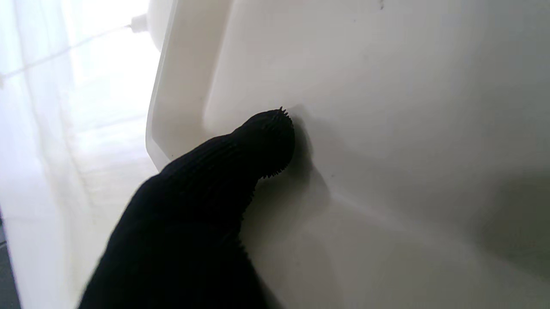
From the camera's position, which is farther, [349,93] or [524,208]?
[349,93]

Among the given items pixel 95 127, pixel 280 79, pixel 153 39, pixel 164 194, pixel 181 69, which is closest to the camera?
pixel 164 194

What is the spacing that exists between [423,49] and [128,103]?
16.54 inches

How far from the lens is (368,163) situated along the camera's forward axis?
0.315ft

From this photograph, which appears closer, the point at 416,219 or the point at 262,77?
the point at 416,219

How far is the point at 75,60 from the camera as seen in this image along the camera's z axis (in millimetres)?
413

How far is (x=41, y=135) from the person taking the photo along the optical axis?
0.459 metres

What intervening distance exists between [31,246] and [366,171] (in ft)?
2.504

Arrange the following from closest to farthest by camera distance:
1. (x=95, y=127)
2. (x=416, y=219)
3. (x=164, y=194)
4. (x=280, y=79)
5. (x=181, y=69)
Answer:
(x=164, y=194), (x=416, y=219), (x=280, y=79), (x=181, y=69), (x=95, y=127)

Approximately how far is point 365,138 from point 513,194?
1.87 inches

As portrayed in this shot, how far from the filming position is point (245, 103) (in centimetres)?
14.6

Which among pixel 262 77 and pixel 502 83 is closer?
pixel 502 83

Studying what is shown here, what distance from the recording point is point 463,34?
0.251 feet

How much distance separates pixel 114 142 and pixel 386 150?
441 mm

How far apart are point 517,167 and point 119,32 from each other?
50.1 centimetres

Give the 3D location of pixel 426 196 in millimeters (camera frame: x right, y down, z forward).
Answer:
(57, 14, 85)

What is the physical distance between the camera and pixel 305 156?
0.372 feet

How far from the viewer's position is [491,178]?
0.074 m

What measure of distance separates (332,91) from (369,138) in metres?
0.027

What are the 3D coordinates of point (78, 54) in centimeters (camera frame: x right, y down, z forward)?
(-33.7, -18.3, 41.0)

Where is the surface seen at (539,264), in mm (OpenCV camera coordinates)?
(79, 31, 67)

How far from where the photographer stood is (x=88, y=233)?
0.468m

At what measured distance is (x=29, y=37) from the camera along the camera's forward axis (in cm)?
44.5
